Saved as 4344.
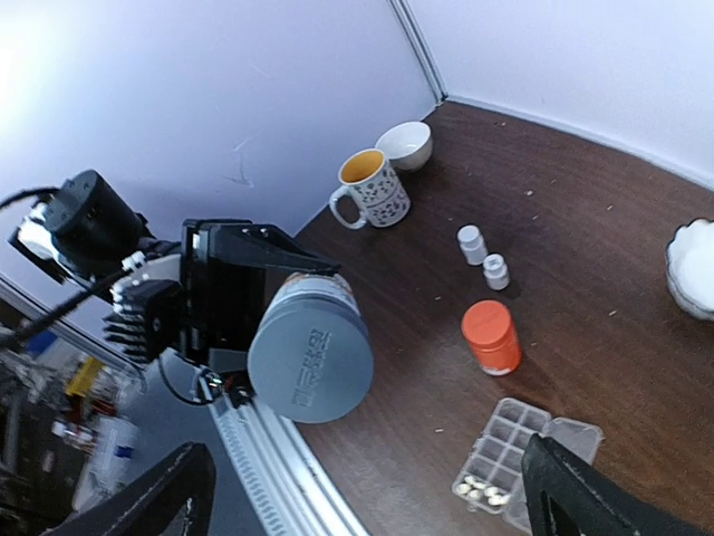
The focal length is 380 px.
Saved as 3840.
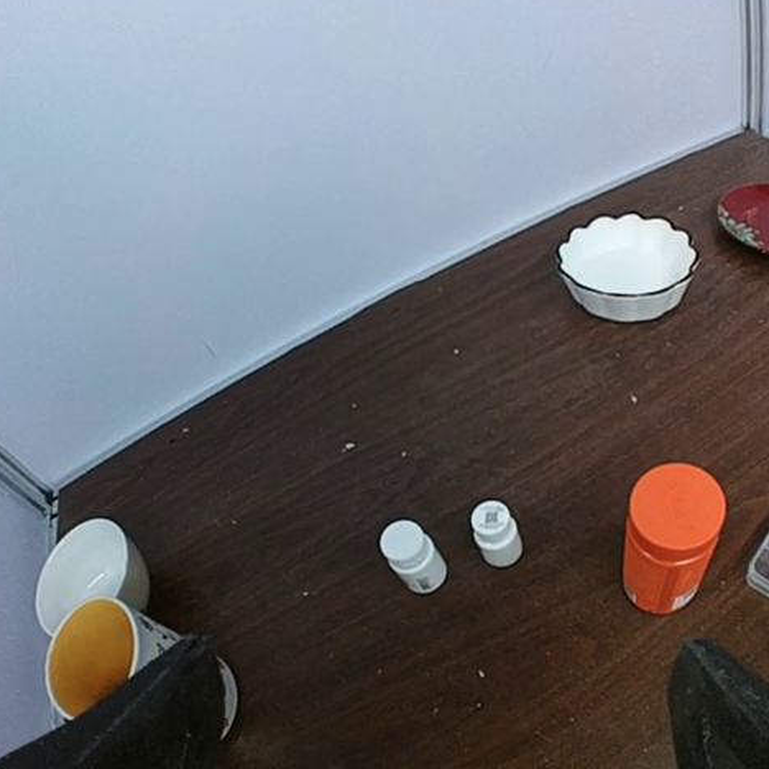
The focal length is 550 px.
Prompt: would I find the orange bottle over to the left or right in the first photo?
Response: right

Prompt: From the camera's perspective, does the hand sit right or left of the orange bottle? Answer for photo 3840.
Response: left

